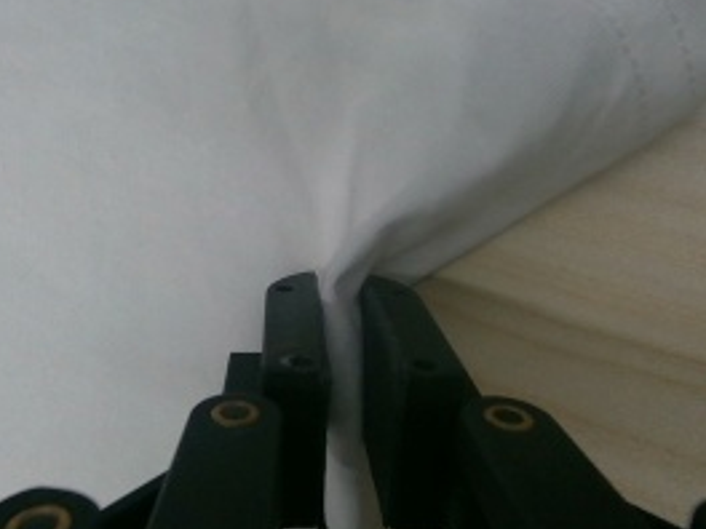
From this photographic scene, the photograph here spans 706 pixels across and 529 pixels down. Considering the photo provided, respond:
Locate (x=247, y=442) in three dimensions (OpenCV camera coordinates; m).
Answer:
(-0.011, 0.018, 0.059)

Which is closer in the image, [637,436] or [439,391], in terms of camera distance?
[439,391]

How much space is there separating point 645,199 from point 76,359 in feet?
0.35

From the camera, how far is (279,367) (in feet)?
0.23

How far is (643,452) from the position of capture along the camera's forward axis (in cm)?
10.5

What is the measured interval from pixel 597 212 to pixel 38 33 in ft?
0.35

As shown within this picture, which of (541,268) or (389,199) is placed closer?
(389,199)

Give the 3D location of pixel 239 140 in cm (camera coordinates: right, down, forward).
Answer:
(-1.9, -2.1, 9.7)

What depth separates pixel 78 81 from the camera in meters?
0.10

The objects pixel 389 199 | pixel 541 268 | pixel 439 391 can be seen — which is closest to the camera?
pixel 439 391

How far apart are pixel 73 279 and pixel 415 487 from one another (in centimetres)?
7.1

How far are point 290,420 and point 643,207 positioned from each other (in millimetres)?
76

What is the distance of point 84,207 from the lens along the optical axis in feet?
0.33

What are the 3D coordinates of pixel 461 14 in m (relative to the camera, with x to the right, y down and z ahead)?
(0.016, -0.037, 0.090)

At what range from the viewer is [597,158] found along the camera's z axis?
10.2 cm

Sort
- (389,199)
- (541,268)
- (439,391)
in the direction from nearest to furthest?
1. (439,391)
2. (389,199)
3. (541,268)

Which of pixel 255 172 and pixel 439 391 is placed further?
pixel 255 172

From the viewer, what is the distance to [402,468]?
6.9cm

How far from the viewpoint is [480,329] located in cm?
11.1

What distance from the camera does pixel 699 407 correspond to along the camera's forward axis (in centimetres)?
10.5

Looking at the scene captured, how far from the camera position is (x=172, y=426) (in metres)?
0.10

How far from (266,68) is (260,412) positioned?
0.06 m

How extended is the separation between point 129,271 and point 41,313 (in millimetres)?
21
